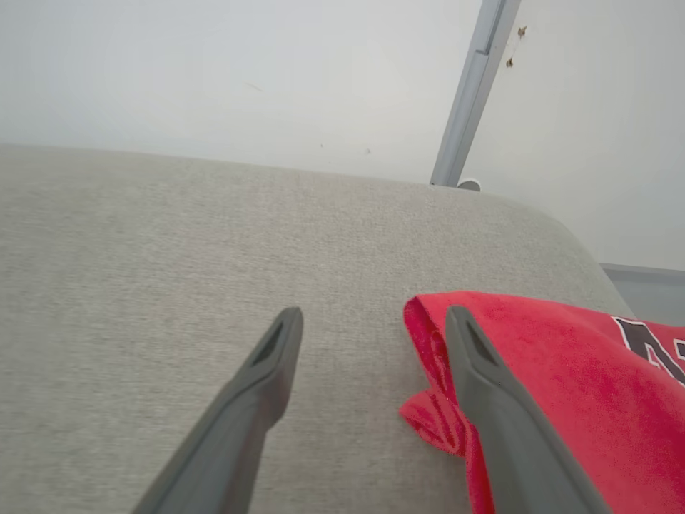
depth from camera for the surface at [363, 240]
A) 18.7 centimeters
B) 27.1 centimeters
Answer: B) 27.1 centimeters
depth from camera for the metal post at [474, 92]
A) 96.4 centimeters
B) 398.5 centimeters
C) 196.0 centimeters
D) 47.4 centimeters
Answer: D) 47.4 centimeters
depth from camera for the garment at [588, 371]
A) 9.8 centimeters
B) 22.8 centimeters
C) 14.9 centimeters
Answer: C) 14.9 centimeters
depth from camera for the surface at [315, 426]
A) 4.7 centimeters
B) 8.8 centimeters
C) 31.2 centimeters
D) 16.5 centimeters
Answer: D) 16.5 centimeters
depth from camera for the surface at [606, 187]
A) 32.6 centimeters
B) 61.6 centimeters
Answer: B) 61.6 centimeters
